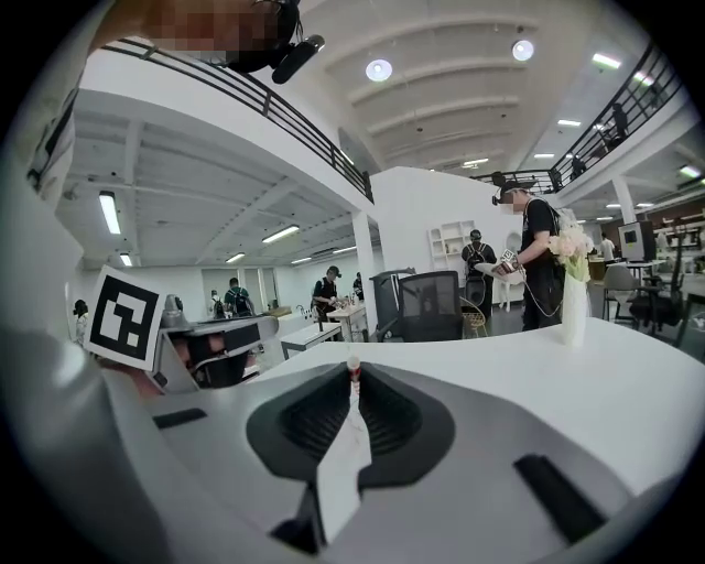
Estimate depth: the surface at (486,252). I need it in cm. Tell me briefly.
Measured from the camera, the surface at (486,252) is 234.2 centimeters away.

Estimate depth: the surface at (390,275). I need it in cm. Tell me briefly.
Measured from the camera, the surface at (390,275) is 267.9 centimeters away.

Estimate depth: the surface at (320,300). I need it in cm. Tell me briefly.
Measured from the camera, the surface at (320,300) is 320.6 centimeters away.

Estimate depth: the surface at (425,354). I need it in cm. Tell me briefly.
Measured from the camera, the surface at (425,354) is 49.1 centimeters away.

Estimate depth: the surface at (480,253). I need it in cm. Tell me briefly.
Measured from the camera, the surface at (480,253) is 236.7 centimeters away.

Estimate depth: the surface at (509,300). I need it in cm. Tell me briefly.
Measured from the camera, the surface at (509,300) is 268.4 centimeters away.

